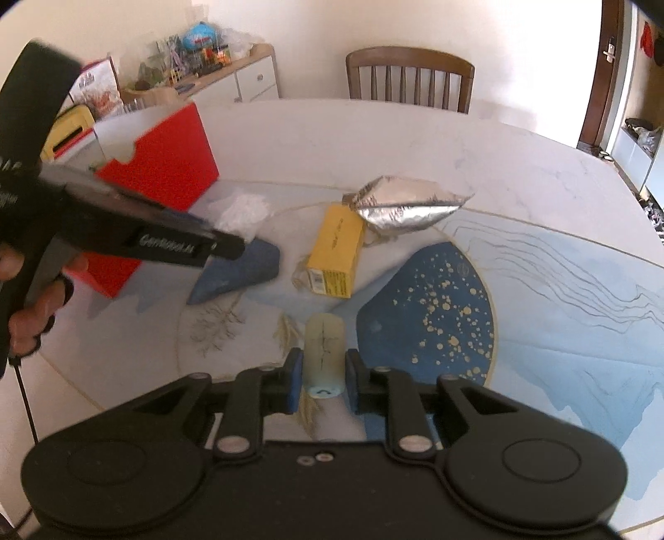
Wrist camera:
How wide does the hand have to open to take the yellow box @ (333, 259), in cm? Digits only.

3.2

